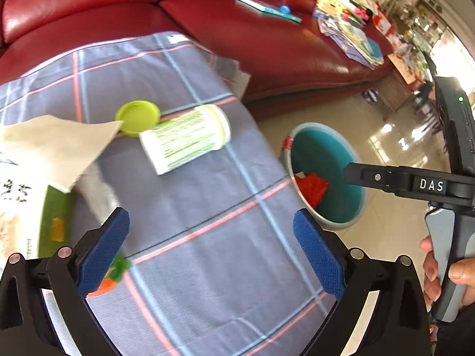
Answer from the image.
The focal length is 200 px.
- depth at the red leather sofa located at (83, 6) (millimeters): 508
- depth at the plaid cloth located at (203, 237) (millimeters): 202
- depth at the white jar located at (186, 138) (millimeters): 203
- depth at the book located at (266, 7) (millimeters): 685
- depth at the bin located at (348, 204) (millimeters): 377
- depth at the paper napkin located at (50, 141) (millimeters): 166
